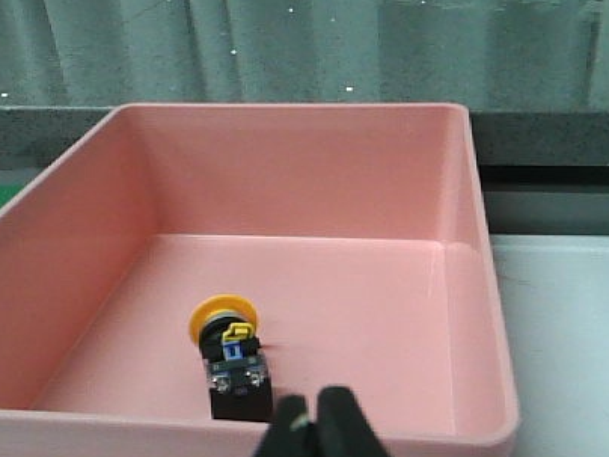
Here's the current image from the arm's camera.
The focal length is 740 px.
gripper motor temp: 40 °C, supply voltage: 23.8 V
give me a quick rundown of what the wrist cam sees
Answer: A pink plastic bin holds a single black electrical part with a round yellow top, lying on its side. The tips of the dark gripper fingers show at the bottom edge. Behind the bin is a grey-green backdrop with vertical folds.
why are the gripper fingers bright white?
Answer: They aren't white, the gripper fingers are dark, close to black.
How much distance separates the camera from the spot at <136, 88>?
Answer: It's 22.9 in away.
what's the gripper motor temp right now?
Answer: The gripper motor is at 40 °C.
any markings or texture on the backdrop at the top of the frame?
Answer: Yes, it has vertical folds and a few small bright white specks.
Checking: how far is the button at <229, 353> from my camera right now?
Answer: The depth is 14.1 in.
